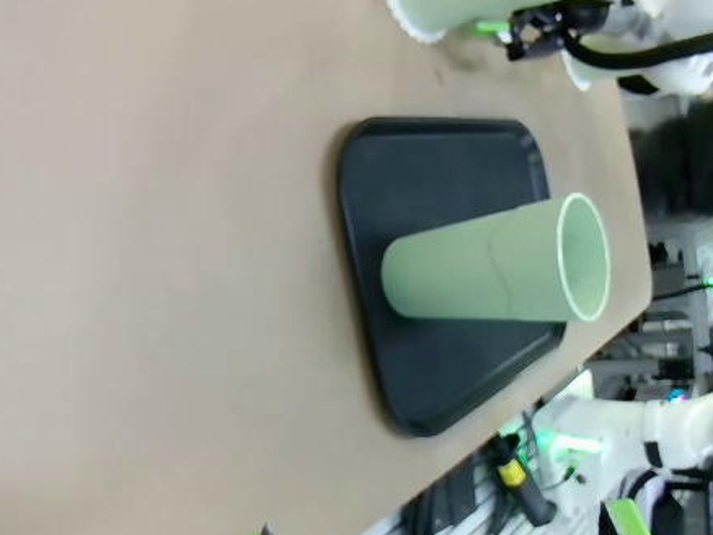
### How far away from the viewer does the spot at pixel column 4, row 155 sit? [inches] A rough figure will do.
11 in

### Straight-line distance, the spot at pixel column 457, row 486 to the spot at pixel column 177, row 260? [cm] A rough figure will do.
53 cm

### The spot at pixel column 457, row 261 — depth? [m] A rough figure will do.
0.41 m

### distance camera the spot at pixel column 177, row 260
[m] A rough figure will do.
0.34 m

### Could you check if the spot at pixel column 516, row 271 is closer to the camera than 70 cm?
yes

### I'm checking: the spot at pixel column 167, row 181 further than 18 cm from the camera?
yes

